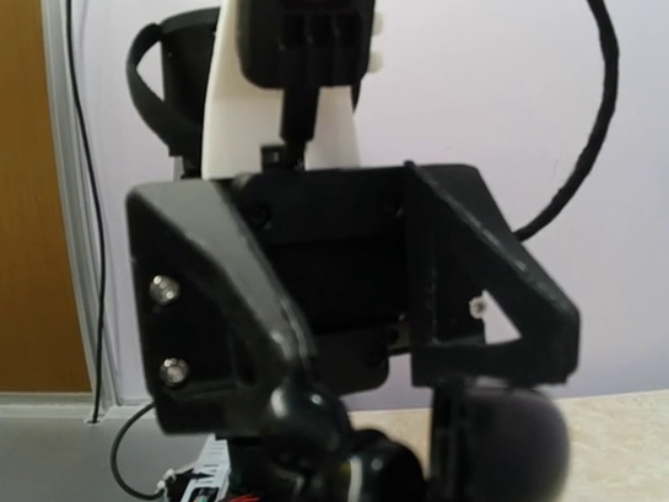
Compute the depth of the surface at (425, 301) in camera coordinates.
0.176 m
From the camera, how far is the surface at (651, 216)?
0.770 m
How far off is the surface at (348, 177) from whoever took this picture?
0.175 m
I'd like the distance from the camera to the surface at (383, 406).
0.837 m
